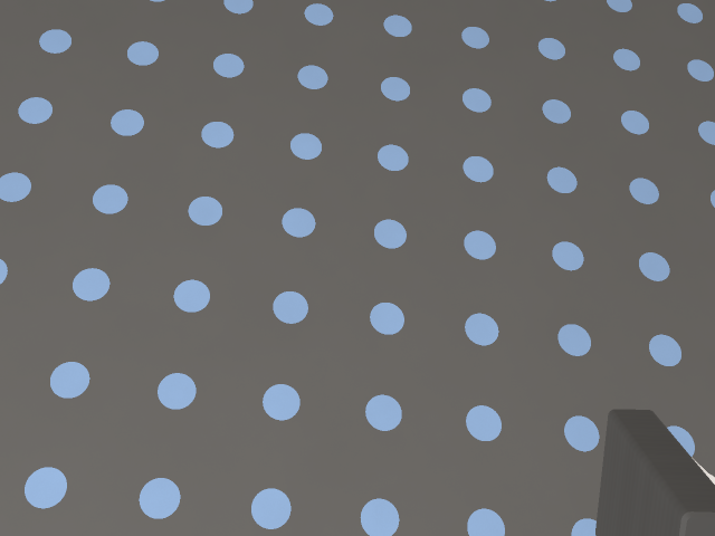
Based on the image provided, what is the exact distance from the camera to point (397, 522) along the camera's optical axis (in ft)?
1.406

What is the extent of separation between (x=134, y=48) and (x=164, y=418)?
25.8cm

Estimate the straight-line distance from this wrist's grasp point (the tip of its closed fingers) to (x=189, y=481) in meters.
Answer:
0.305

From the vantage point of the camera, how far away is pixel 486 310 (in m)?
0.494

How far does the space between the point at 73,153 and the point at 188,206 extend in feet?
0.264

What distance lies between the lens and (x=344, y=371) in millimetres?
461

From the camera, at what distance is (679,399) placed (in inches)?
19.24

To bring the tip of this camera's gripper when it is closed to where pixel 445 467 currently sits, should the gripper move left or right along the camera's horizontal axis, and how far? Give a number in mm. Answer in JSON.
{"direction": "right", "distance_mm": 60}

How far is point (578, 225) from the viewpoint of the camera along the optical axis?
53.4cm

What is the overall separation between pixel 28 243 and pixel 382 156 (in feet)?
0.749

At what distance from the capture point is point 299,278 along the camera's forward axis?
0.483m

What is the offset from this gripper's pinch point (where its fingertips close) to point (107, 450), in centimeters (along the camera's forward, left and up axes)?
(28.4, 12.0, -6.3)

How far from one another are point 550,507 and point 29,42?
0.438 meters

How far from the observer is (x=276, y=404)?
446mm

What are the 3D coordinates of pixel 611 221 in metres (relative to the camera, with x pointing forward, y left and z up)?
(0.539, -0.168, 0.031)

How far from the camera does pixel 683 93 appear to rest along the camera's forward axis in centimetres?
60.2

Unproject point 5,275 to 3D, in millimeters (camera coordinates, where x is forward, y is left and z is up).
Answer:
(453, 202, -4)

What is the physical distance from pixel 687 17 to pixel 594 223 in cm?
22.1

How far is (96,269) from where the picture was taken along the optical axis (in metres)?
0.464

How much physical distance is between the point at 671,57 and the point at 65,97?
1.449 ft

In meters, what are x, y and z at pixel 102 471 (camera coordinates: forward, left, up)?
(0.415, 0.133, -0.106)
